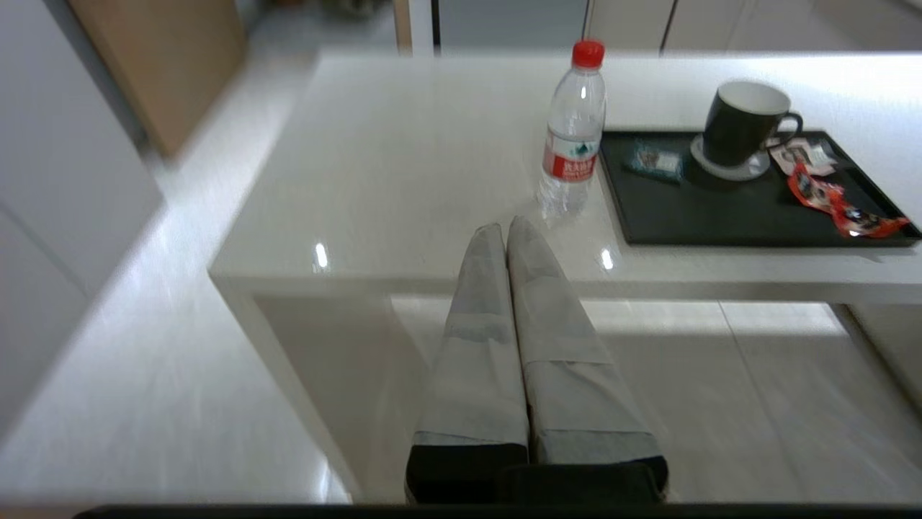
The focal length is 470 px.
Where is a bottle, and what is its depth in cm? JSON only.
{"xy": [578, 103], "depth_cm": 50.3}
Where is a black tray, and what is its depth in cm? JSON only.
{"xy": [709, 211], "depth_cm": 61.9}
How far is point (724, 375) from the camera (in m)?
1.420
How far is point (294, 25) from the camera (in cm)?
308.3
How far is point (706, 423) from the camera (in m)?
1.325
